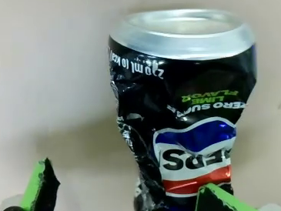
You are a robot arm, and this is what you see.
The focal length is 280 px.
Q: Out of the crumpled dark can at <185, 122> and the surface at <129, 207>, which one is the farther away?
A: the surface at <129, 207>
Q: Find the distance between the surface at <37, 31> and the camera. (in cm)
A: 13.6 cm
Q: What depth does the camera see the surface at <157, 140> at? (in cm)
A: 11.3 cm
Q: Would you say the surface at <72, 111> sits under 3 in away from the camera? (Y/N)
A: N
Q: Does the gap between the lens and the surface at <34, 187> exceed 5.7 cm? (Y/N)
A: Y
